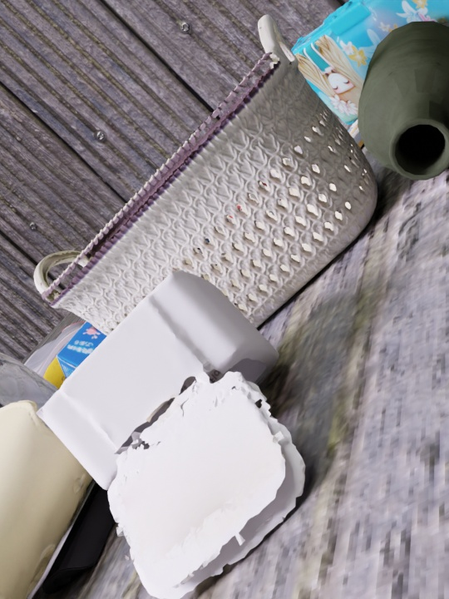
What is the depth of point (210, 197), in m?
0.488
